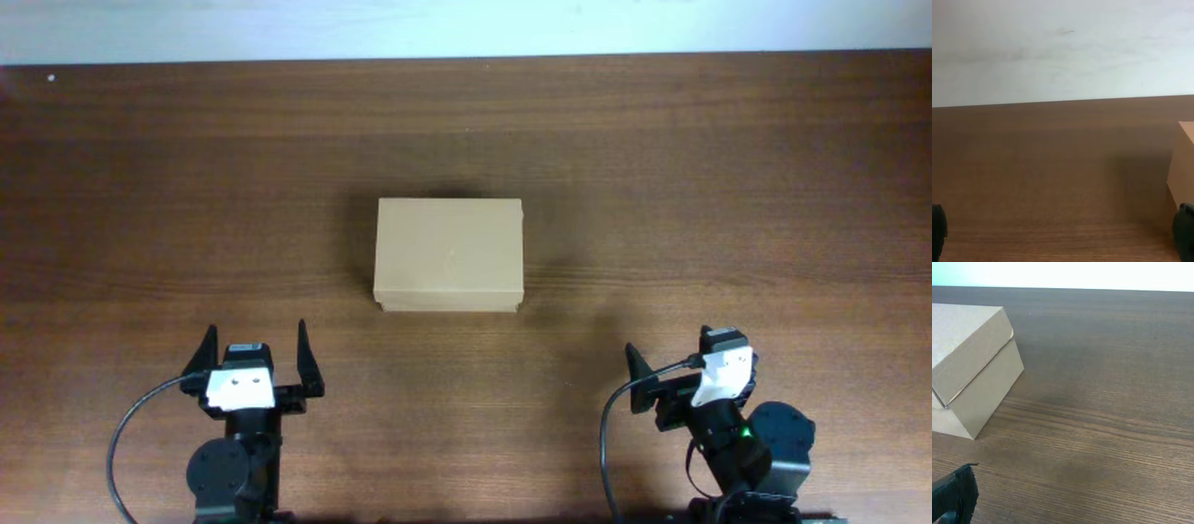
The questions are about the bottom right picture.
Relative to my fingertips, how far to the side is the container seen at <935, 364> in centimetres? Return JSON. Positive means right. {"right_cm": -14}
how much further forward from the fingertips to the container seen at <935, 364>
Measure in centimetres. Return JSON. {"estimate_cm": 13}
